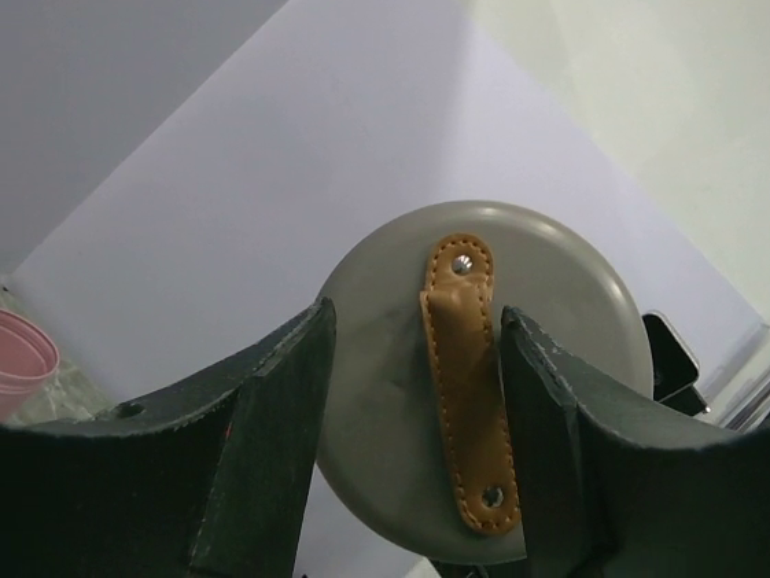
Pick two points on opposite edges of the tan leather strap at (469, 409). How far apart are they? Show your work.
Physical size ≈ 8.0 cm
Edge pixels: (451, 235), (483, 534)
Apparent size = √((483 − 451)² + (534 − 235)²) = 301 px
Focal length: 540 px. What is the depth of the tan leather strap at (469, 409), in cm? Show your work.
Distance = focal length × physical size / apparent size = 540 × 8.0 / 301 = 14.4 cm
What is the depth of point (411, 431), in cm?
14.5
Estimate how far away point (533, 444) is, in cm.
9.8
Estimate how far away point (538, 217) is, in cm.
16.1
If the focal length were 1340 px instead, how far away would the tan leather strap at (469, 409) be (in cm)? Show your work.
Distance = focal length × physical size / apparent size = 1340 × 8.0 / 301 = 35.6 cm
